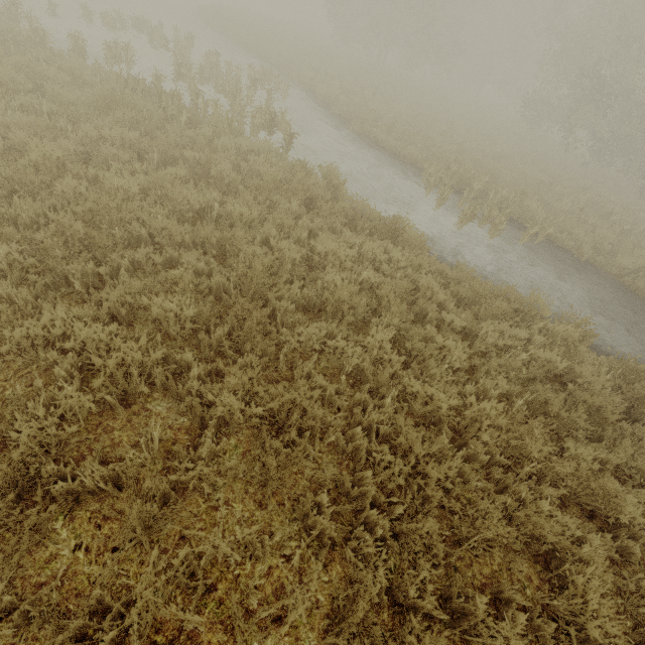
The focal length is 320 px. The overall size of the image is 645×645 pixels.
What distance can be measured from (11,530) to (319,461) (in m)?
2.56

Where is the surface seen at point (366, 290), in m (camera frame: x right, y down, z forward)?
(0.78, -0.57, 5.76)

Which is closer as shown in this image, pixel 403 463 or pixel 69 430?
pixel 69 430

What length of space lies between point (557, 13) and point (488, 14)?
14.0 metres

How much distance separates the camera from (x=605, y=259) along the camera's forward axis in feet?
35.2

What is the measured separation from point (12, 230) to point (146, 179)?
2240 millimetres

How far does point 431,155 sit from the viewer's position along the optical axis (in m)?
13.8

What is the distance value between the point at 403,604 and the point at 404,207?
912cm

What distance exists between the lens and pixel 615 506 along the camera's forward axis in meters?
3.78

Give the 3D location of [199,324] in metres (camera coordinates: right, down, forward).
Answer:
(-1.63, 0.02, 4.26)

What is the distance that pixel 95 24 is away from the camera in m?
14.9

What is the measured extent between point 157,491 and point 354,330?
3327 mm

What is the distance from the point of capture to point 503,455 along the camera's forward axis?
429 cm

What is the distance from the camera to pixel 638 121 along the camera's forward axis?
17078 millimetres

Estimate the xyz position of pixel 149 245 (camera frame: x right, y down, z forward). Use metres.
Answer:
(-2.46, -1.10, 4.60)

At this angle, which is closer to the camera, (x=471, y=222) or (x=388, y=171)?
(x=471, y=222)

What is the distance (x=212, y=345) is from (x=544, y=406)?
4690mm

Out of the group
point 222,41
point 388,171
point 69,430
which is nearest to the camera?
point 69,430

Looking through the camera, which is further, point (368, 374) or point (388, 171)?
point (388, 171)

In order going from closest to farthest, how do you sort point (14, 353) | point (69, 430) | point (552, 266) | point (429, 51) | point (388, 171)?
1. point (69, 430)
2. point (14, 353)
3. point (552, 266)
4. point (388, 171)
5. point (429, 51)

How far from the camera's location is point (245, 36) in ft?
66.5

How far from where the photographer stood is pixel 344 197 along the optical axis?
7.22 meters

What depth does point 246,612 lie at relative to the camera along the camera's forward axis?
255 centimetres
